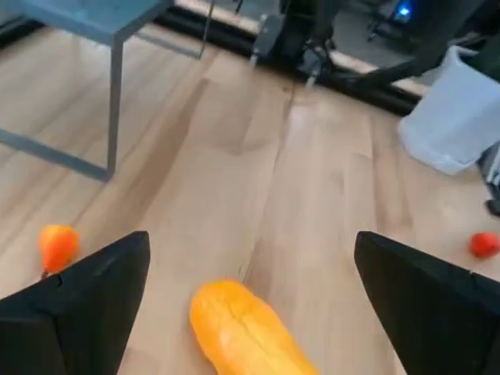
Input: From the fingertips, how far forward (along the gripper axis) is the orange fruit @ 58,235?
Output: 13.3 cm more.
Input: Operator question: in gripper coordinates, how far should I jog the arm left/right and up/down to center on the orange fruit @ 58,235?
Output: Move the gripper 13.8 cm left and 6.5 cm down.
